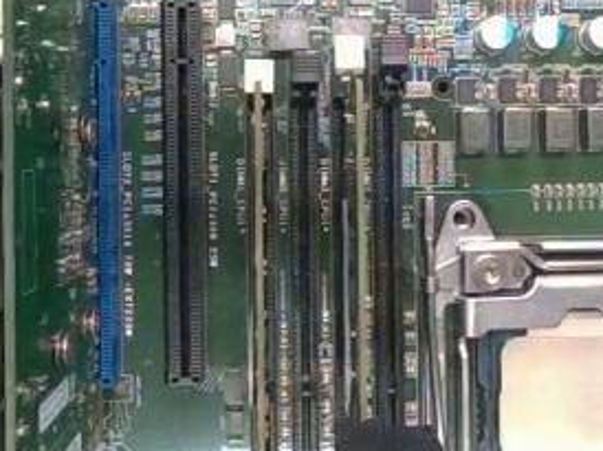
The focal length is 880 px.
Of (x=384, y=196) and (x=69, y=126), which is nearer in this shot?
(x=69, y=126)

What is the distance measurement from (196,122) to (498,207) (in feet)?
0.251

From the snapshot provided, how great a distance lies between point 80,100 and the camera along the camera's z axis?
0.182m

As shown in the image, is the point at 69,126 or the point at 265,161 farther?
the point at 265,161

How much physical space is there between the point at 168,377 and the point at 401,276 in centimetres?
6.0

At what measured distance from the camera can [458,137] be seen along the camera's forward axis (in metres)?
0.211

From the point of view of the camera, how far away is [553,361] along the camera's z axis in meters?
0.211

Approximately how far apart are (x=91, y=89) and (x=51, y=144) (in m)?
0.036

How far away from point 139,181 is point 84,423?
57 millimetres

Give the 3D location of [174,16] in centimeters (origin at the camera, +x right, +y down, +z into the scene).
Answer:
(-2.9, -4.9, 20.0)

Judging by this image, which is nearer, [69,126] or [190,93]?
[69,126]

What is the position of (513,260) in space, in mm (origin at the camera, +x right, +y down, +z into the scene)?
(51, 8, 211)

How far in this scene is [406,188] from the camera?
0.213 meters

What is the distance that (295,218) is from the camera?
0.212 meters

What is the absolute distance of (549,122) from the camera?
0.208 metres

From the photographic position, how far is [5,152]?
0.142 meters

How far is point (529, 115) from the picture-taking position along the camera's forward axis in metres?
0.207

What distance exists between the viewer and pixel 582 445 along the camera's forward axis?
0.212m

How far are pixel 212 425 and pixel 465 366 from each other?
6.3 centimetres

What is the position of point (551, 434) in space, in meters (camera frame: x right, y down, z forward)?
(0.060, 0.049, 0.212)
